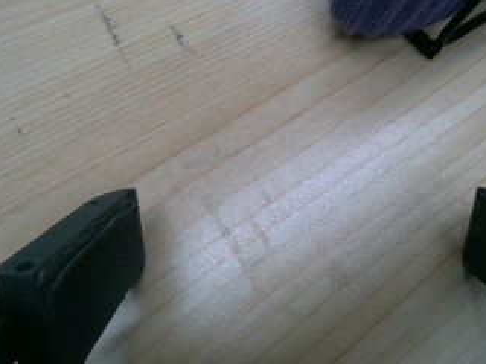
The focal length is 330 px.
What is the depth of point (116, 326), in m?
0.093
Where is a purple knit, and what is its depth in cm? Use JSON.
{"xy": [367, 17], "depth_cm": 10.6}
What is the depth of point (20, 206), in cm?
10.5
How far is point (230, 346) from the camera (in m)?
0.091
